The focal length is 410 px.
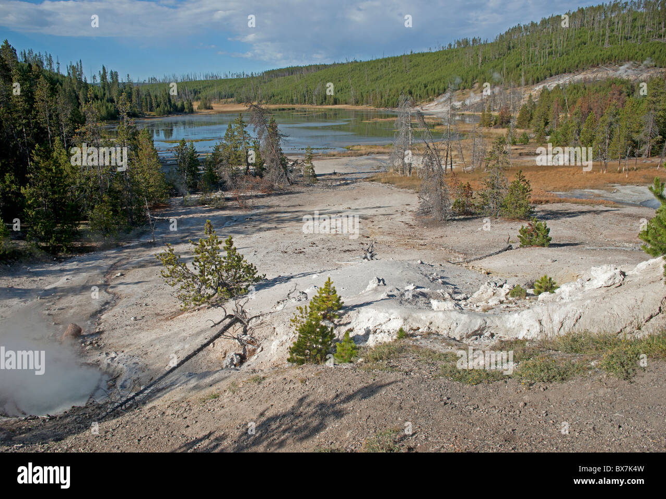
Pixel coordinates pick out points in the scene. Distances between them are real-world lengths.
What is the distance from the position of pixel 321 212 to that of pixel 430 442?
1070 inches

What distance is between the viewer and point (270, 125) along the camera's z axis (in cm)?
4321

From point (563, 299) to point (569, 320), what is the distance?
56.6 inches

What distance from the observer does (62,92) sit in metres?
75.9

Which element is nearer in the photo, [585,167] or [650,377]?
[650,377]

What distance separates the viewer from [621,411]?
621 cm

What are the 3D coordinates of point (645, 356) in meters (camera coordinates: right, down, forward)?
(5.57, 1.90, 7.30)

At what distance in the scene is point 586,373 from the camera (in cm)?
732

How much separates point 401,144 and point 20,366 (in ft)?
127

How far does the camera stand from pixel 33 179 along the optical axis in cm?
2284

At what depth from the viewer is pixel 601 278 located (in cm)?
1096

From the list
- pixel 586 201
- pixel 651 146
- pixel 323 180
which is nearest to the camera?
pixel 586 201

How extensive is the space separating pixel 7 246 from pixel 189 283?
12587 millimetres

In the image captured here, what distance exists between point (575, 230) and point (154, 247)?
24876mm

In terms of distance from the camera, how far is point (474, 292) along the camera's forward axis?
14444 millimetres

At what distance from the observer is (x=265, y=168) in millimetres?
45423

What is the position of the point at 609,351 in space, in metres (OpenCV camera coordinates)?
(5.18, 1.91, 7.68)

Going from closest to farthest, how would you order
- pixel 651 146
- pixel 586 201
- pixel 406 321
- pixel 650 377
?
pixel 650 377, pixel 406 321, pixel 586 201, pixel 651 146

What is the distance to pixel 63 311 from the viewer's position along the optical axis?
16.1 metres

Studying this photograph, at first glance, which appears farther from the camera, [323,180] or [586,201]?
[323,180]

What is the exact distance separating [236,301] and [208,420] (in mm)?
5941

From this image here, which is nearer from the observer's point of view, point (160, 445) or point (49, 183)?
point (160, 445)

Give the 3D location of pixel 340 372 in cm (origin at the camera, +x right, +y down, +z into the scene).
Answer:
(16, 269, 892)
